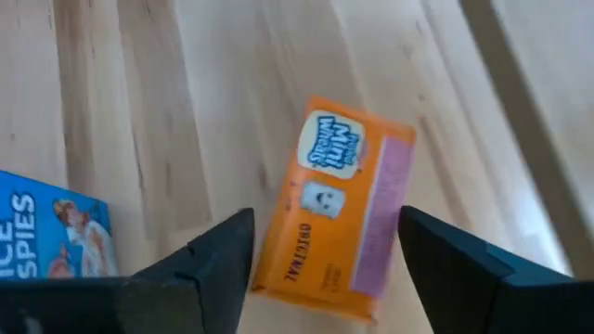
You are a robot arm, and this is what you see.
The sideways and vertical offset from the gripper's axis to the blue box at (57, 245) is 4.8 in to the left and 1.0 in down.
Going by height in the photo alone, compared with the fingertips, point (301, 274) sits lower.
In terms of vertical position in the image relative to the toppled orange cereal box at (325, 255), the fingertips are further up.
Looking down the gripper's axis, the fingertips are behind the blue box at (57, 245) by 0.7 in.
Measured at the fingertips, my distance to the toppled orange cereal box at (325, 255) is 0.7 in.
